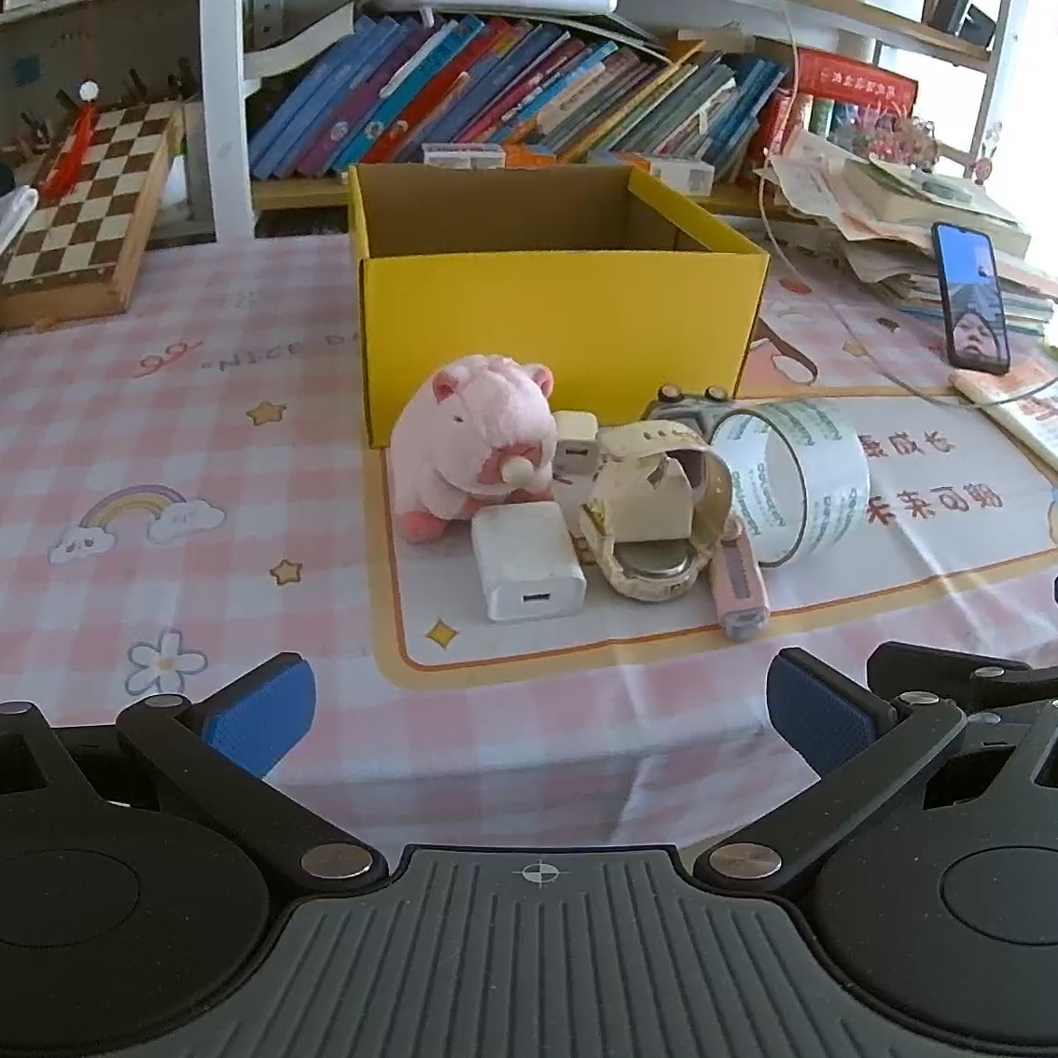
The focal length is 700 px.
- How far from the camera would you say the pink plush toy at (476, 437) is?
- 28.7 centimetres
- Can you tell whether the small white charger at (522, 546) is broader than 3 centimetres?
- yes
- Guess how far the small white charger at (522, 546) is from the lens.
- 31.3 centimetres
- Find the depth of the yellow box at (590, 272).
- 36.3 centimetres
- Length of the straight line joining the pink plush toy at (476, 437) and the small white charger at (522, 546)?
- 5.7 centimetres
